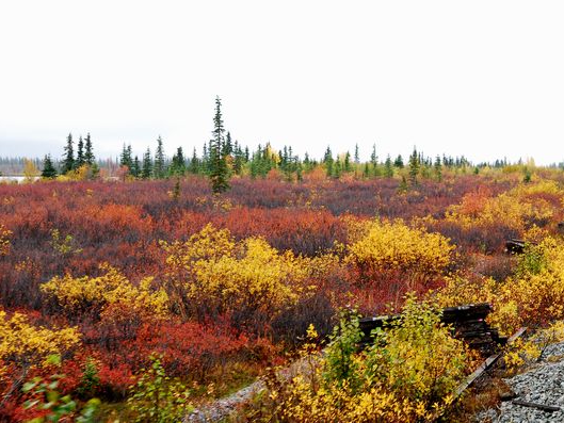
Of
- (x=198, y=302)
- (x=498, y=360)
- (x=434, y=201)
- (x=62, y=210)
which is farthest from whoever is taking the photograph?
(x=434, y=201)

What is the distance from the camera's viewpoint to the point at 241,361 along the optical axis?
23.8 ft

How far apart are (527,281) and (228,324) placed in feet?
22.7

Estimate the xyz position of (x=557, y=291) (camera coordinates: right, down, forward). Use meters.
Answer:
(5.67, 1.65, 8.44)

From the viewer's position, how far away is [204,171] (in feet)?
182

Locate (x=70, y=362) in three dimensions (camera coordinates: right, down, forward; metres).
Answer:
(-3.22, 2.31, 6.28)

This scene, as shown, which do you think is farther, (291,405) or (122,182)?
(122,182)

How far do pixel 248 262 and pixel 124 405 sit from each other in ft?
14.1

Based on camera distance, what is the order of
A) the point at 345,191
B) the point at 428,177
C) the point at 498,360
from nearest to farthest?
the point at 498,360 < the point at 345,191 < the point at 428,177

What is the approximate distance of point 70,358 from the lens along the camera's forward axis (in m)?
6.54

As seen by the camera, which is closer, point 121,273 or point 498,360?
point 498,360

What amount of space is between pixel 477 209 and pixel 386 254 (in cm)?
1246

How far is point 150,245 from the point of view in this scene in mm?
13510

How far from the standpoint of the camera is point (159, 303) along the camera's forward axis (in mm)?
8408

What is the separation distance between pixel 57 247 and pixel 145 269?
3.49 meters

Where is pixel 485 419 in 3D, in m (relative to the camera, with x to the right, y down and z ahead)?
(2.60, 2.66, 5.24)

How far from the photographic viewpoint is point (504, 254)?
576 inches

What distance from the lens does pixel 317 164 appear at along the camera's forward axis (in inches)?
2834

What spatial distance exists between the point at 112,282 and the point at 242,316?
325 cm

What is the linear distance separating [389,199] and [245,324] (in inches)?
806

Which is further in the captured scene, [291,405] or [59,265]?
[59,265]

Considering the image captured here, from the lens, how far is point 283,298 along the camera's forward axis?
29.0ft

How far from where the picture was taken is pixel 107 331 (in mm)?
7274
